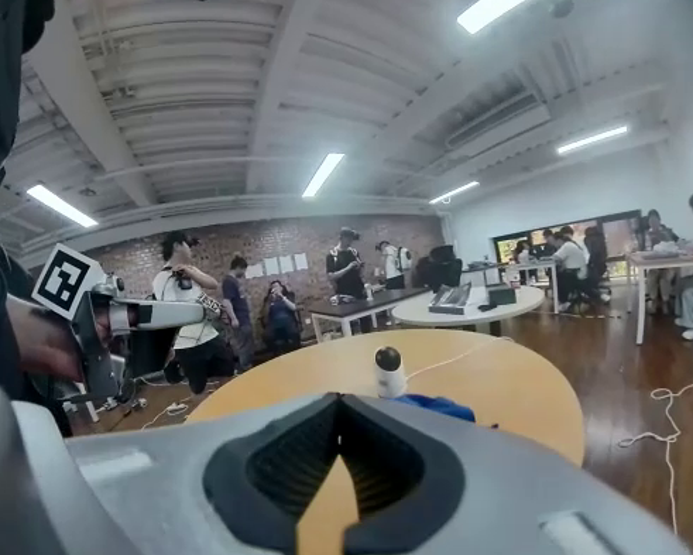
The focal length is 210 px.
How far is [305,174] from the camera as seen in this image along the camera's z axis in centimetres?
331.8

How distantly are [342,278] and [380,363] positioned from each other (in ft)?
6.800

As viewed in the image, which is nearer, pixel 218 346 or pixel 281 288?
pixel 218 346

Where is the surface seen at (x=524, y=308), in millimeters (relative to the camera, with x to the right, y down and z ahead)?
(817, 130, 812)

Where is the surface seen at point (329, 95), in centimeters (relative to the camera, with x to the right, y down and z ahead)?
(-16.0, -191.3, 186.7)

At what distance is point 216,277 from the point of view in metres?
3.069

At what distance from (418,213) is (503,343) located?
17.228 ft

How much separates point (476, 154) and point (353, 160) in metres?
2.066

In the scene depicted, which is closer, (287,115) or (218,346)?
(218,346)

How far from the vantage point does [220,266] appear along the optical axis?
10.247ft

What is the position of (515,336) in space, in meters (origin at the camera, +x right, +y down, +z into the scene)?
(1.972, 0.656, 2.050)

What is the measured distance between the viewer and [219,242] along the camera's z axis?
314.8 cm

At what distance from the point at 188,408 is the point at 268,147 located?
322.6 centimetres

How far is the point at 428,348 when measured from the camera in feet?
2.273

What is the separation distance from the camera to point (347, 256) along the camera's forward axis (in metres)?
2.569

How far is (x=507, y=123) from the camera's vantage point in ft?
6.647

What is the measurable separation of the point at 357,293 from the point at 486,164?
376.4 cm

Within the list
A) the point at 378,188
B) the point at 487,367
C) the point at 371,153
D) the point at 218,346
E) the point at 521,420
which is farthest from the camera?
the point at 378,188

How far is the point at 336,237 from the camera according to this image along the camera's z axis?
417.7cm

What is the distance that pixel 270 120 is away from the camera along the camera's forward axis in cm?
176.4

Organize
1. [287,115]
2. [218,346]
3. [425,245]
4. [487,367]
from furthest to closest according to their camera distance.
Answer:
[425,245], [287,115], [218,346], [487,367]

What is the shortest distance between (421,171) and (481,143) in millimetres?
1230

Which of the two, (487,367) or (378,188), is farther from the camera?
(378,188)
